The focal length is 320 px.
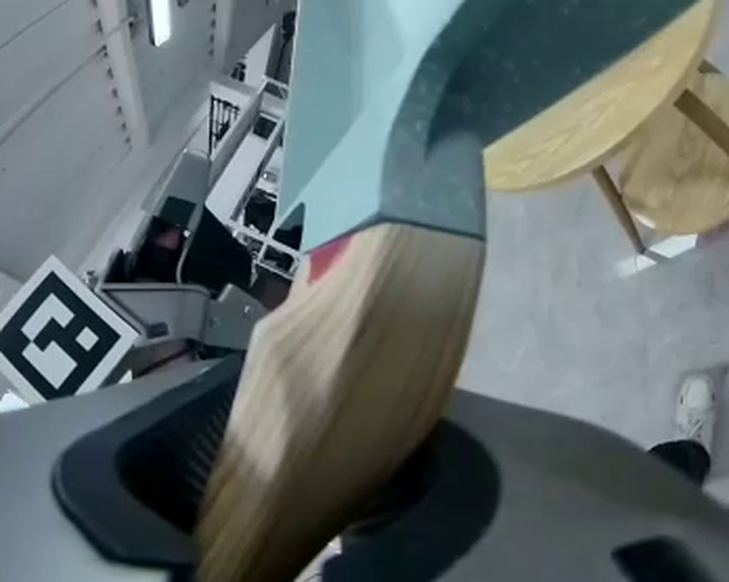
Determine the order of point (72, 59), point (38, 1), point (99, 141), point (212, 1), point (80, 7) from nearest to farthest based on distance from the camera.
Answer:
point (38, 1) → point (80, 7) → point (72, 59) → point (99, 141) → point (212, 1)

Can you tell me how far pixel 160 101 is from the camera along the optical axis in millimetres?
2790

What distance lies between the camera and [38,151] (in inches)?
55.90

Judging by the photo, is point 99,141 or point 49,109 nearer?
point 49,109

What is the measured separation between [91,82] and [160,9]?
887 mm

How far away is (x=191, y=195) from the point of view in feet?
0.573

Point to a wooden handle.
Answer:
(336, 403)

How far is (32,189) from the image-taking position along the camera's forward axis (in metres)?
1.548

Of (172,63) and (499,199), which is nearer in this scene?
(499,199)

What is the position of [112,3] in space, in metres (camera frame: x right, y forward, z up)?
(-1.676, 1.126, 1.967)

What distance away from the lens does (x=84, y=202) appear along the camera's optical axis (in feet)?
7.724

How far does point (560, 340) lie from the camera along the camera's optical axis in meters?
1.060

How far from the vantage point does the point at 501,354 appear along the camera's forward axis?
49.41 inches

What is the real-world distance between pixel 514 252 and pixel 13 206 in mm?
3323

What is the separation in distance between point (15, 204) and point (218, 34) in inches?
141.23

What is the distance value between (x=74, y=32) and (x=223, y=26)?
8.775ft

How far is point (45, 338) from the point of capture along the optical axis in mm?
101

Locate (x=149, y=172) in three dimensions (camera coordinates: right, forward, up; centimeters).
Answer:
(-272.8, 322.2, 144.1)
